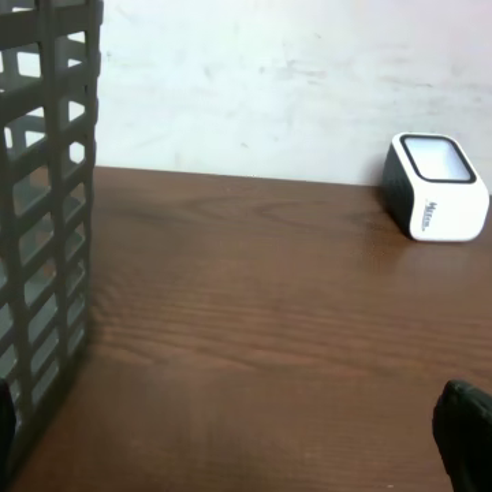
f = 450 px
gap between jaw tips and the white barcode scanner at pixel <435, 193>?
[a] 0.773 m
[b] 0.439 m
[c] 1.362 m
[b]
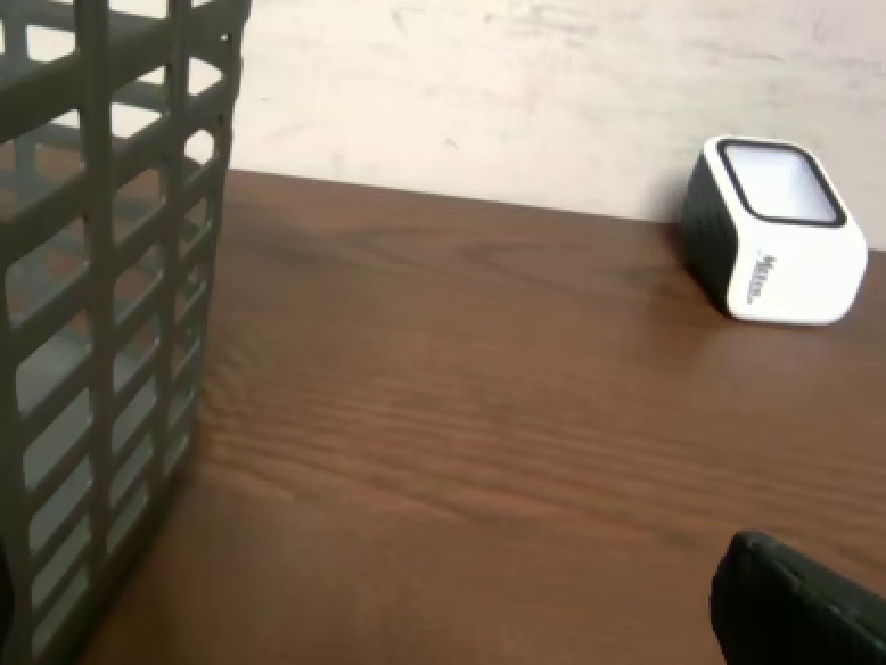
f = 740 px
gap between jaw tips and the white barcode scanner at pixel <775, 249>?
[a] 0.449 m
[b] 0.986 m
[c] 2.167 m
[a]
